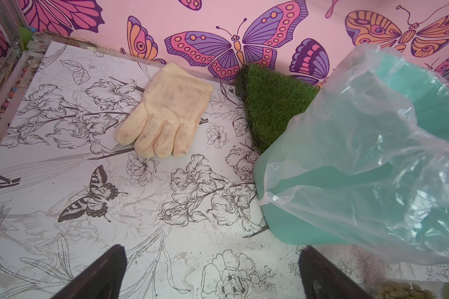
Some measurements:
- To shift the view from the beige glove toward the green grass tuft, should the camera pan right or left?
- right
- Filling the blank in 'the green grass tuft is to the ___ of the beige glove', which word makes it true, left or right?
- right
